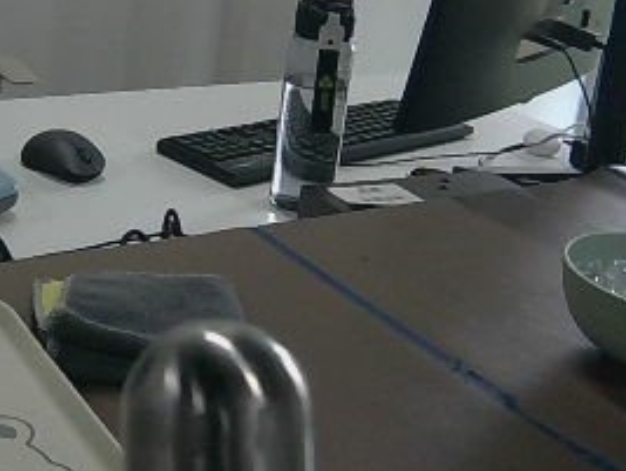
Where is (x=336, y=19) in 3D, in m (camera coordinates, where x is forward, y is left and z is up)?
(1.100, -0.024, 0.216)

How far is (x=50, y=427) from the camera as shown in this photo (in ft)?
1.784

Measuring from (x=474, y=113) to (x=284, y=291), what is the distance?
0.426 m

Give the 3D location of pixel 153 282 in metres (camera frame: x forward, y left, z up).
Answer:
(0.689, 0.101, -0.030)

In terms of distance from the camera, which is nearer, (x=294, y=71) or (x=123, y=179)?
(x=294, y=71)

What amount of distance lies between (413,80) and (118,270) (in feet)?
1.237

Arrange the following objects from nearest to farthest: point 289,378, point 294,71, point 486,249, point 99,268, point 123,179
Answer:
point 289,378, point 99,268, point 486,249, point 294,71, point 123,179

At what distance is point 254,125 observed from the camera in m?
1.405

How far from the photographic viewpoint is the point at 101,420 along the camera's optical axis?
56.1 cm

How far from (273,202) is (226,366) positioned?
1.073m

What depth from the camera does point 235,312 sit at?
0.672m

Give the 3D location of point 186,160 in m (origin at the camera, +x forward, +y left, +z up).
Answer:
(1.283, 0.149, 0.088)

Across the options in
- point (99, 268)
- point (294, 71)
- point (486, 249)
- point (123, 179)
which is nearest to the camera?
point (99, 268)

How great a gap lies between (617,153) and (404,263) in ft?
1.495

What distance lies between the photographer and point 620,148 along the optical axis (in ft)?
3.881

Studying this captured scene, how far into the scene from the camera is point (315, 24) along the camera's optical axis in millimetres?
1104

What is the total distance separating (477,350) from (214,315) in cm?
16.6

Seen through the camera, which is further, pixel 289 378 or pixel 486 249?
pixel 486 249

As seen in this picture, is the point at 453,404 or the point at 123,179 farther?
the point at 123,179

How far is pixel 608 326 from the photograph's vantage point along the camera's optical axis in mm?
682

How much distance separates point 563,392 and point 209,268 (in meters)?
0.241

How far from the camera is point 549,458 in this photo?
600 millimetres

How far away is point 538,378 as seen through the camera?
680mm
